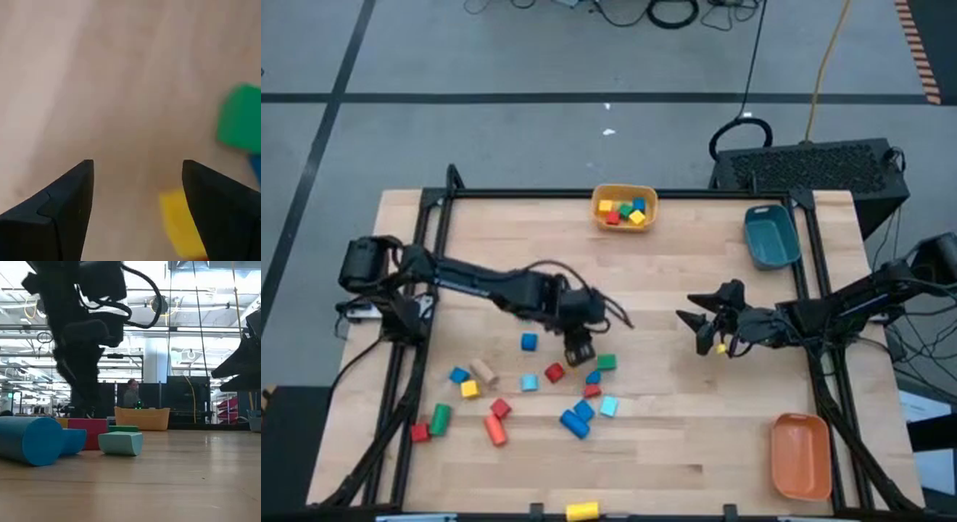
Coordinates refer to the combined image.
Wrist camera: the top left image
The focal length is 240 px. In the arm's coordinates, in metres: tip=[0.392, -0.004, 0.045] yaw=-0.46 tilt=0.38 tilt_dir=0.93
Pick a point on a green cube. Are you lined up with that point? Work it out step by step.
Green cube: at (251, 118)
Where the gripper would land: (125, 163)
Error right in the image ≈ 0.072 m
Error up in the image ≈ 0.029 m
Image right, in the arm's axes = (cos(yaw), sin(yaw)) = (cos(-0.46), sin(-0.46)) = (0.896, -0.444)
Image up, in the arm's axes = (-sin(yaw), cos(yaw)) = (0.444, 0.896)
Move = error right * image right + error up * image up = 0.072 * (0.896, -0.444) + 0.029 * (0.444, 0.896) = (0.077, -0.006) m
Target = tip + move = (0.392, -0.004) + (0.077, -0.006) = (0.469, -0.010) m
Distance to move = sqrt(0.077^2 + (-0.006)^2) = 0.077 m
Lined up (within 0.02 m)? 0.077 >= 0.02, so no
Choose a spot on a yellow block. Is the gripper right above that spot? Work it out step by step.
Yellow block: at (180, 224)
Where the gripper would land: (125, 163)
Error right in the image ≈ 0.029 m
Error up in the image ≈ -0.032 m
Image right, in the arm's axes = (cos(yaw), sin(yaw)) = (cos(-0.46), sin(-0.46)) = (0.896, -0.444)
Image up, in the arm's axes = (-sin(yaw), cos(yaw)) = (0.444, 0.896)
Move = error right * image right + error up * image up = 0.029 * (0.896, -0.444) + (-0.032) * (0.444, 0.896) = (0.012, -0.042) m
Target = tip + move = (0.392, -0.004) + (0.012, -0.042) = (0.404, -0.046) m
Distance to move = sqrt(0.012^2 + (-0.042)^2) = 0.044 m
Lined up (within 0.02 m)? 0.044 >= 0.02, so no
